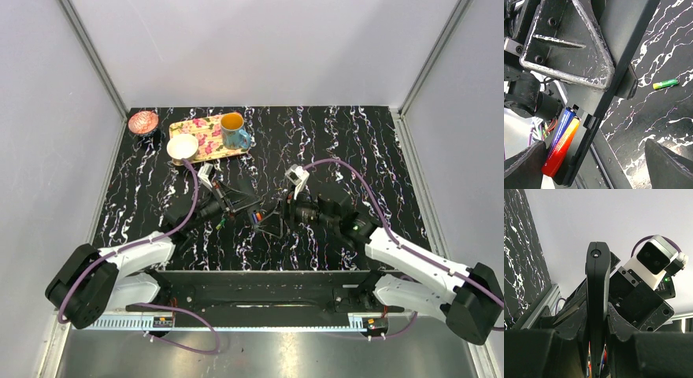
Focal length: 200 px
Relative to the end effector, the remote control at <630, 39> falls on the right.
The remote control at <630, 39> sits 11.1 cm from the camera.
